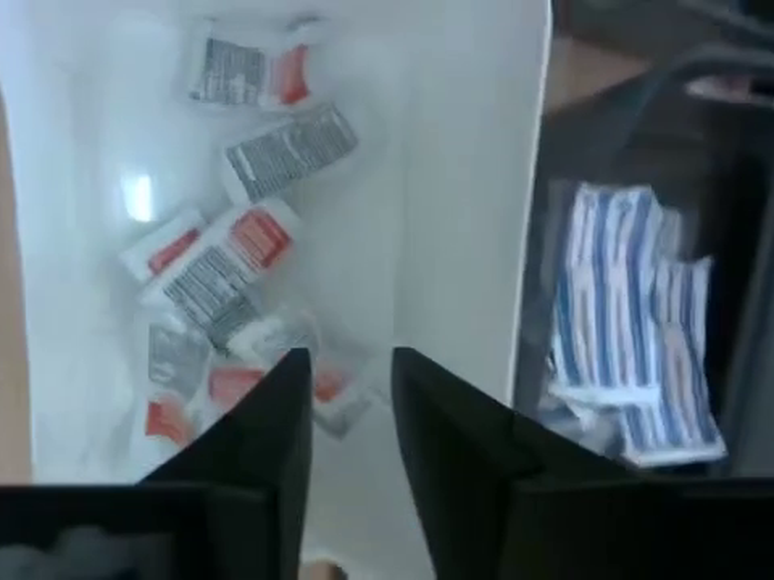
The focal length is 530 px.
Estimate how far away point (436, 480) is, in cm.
7.8
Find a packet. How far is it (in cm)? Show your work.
Position in the image: (149, 256)
Opposite edges: (129, 272), (199, 214)
Apparent span = √((199 - 129)² + (272 - 214)²) = 91 px
Actual span ≈ 3.3 cm
Distance from the camera = focal length · actual span / apparent span = 530 · 3.3 / 91 = 19.2 cm
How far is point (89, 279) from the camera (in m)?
0.190
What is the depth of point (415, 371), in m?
0.092
